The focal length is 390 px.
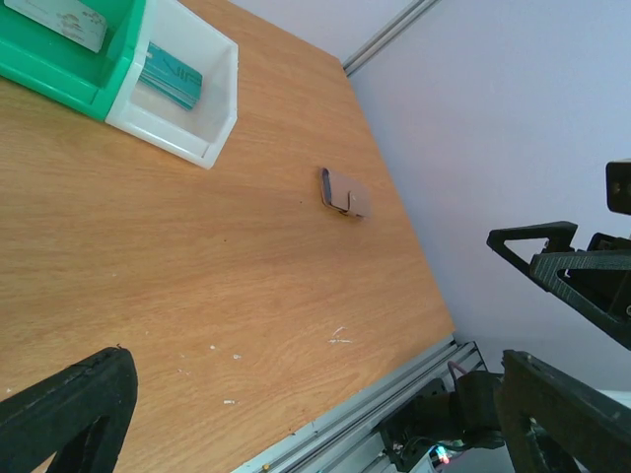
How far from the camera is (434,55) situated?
853 mm

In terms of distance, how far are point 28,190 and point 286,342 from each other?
0.989ft

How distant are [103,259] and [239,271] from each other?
15.0cm

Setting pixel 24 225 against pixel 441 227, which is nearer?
pixel 24 225

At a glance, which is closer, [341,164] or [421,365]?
[421,365]

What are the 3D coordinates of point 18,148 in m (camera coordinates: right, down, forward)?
(-0.258, -0.075, 0.335)

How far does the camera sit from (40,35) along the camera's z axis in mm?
389

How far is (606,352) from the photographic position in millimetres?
670

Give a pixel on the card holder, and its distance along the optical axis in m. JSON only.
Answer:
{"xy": [345, 192], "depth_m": 0.678}

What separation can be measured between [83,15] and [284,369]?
46.2 centimetres

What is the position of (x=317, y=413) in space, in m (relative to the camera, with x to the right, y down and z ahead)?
(0.007, 0.210, 0.450)

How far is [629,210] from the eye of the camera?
11.49 inches

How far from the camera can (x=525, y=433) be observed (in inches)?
3.23

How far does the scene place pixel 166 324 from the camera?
1.198 ft

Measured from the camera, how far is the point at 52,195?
0.339 m

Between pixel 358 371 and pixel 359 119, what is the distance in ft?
1.902

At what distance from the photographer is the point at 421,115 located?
0.874 m

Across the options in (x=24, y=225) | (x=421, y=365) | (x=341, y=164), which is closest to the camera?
(x=24, y=225)
